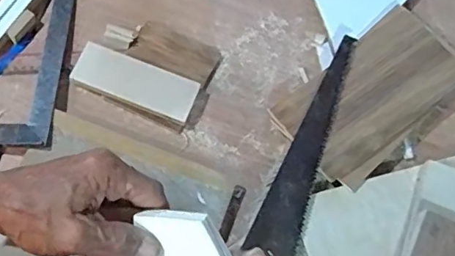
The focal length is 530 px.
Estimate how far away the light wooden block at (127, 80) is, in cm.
63.6
